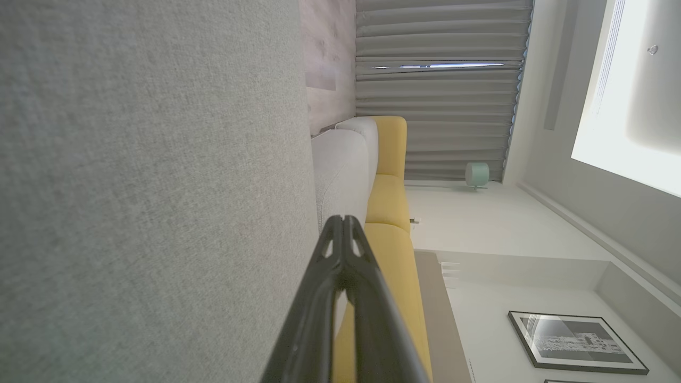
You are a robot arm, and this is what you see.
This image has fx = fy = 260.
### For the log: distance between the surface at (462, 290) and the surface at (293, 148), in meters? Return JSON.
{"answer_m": 2.037}

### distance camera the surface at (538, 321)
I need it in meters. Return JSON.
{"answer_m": 1.614}

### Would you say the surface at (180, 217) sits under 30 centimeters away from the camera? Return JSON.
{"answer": true}

